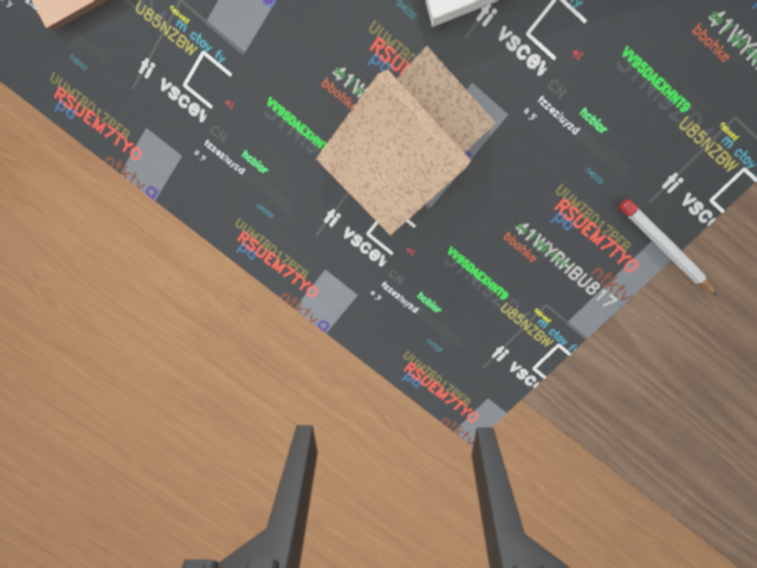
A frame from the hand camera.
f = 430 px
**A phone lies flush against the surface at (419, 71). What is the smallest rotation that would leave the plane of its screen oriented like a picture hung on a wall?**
90°

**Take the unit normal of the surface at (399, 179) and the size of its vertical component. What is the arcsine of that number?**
63°

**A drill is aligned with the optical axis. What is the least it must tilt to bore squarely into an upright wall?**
73°

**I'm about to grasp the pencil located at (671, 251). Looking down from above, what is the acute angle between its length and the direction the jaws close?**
42°

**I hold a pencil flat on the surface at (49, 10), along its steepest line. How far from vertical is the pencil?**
90°

